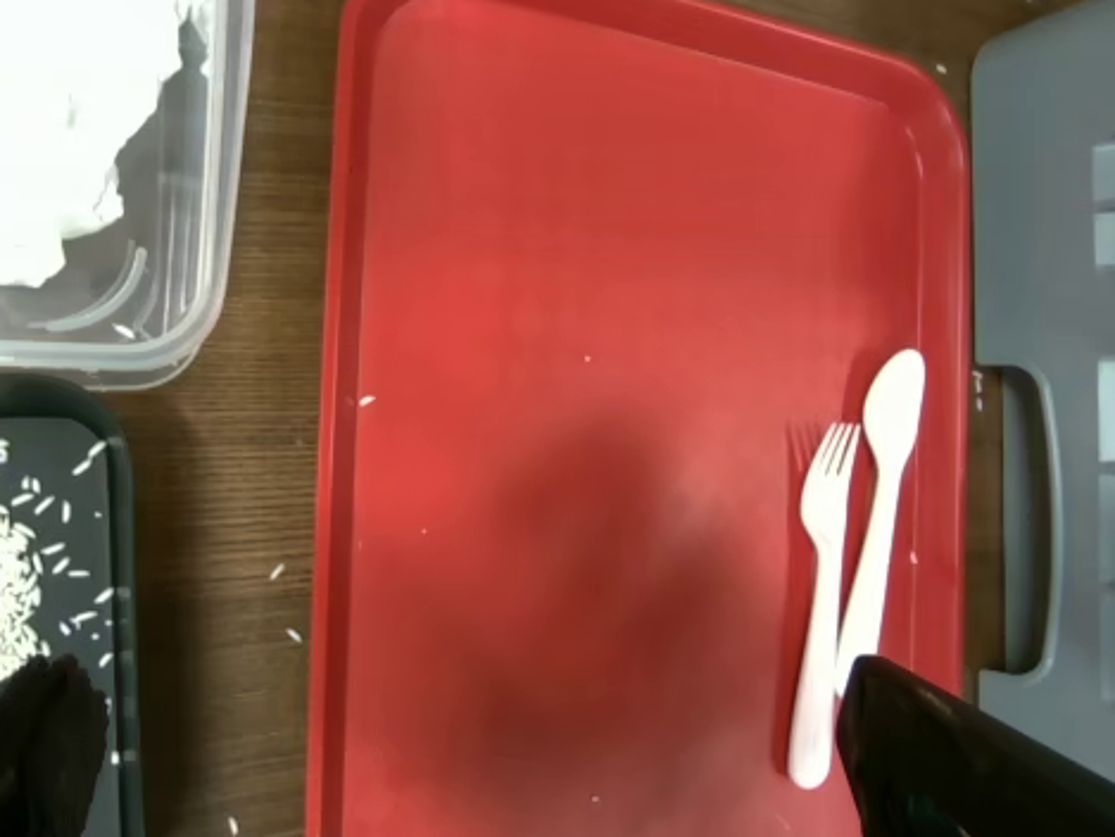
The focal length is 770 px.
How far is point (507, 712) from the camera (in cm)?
29.0
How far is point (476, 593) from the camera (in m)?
0.286
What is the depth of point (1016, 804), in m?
0.064
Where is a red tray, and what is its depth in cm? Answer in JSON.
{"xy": [647, 246], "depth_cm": 31.5}
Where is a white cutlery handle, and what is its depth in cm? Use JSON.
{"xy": [811, 738], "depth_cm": 32.9}
